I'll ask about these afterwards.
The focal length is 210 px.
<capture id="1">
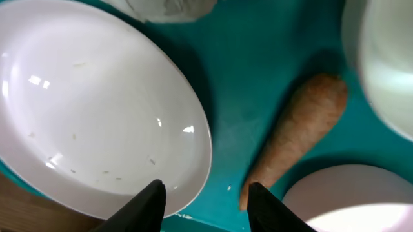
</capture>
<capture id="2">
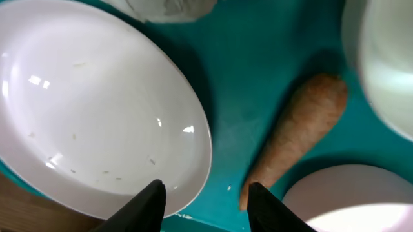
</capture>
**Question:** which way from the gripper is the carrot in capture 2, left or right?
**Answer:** Right.

